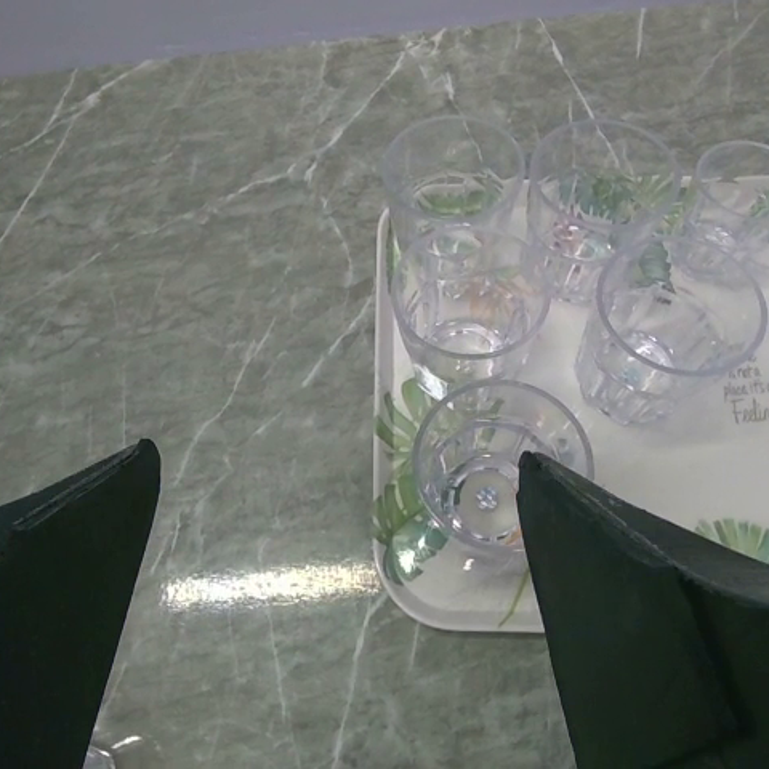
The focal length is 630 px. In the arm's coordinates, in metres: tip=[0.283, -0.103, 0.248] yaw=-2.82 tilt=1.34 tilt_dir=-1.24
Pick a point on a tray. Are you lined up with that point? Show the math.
Tray: pixel (760, 465)
Where the gripper would land if lowered straight down: (364, 599)
Gap right in the image ≈ 0.236 m
Gap up in the image ≈ 0.075 m
Image right, in the arm's axes = (cos(yaw), sin(yaw)) = (cos(-2.82), sin(-2.82)) = (-0.949, -0.316)
Image up, in the arm's axes = (-sin(yaw), cos(yaw)) = (0.316, -0.949)
Move = gap right × image right + gap up × image up = 0.236 × (-0.949, -0.316) + 0.075 × (0.316, -0.949) = (-0.200, -0.146) m
New position = tip + move = (0.283, -0.103) + (-0.200, -0.146) = (0.083, -0.249) m
Distance to move = √((-0.200)² + (-0.146)²) = 0.248 m
Lined up (within 0.02 m)? 0.248 ≥ 0.02, so no
